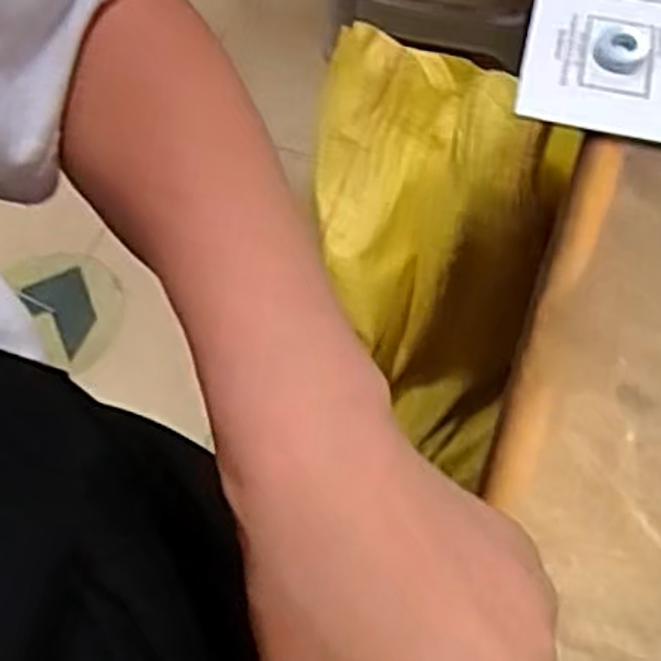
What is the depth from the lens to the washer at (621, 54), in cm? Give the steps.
Opposite edges: (591, 51), (649, 51)
Physical size across the line of sight ≈ 2.8 cm
Size in pixels = 649 - 591 = 58 px
Focal length ≈ 900 px
Distance = focal length * physical size / size in pixels = 900 * 2.8 / 58 = 43.4 cm
